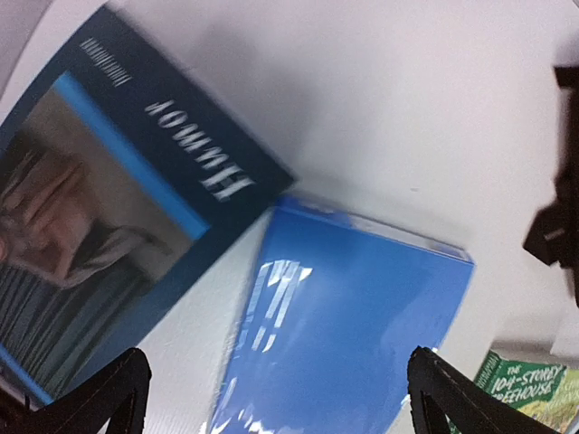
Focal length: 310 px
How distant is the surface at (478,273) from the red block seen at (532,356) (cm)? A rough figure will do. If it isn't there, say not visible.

not visible

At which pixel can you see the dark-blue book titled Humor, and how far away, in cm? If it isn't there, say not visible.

(109,225), 16 cm

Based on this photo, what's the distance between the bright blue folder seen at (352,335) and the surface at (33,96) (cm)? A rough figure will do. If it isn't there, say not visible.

About 28 cm.

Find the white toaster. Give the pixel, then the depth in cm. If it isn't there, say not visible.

not visible

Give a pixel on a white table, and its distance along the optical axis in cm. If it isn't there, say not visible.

(408,81), 20 cm

